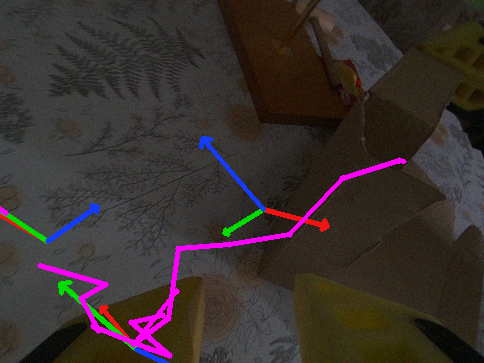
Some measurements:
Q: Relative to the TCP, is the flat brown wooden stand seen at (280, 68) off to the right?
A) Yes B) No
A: A)
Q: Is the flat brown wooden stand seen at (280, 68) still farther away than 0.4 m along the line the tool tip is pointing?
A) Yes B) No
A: B)
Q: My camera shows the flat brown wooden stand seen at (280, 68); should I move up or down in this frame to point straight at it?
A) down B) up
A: B)
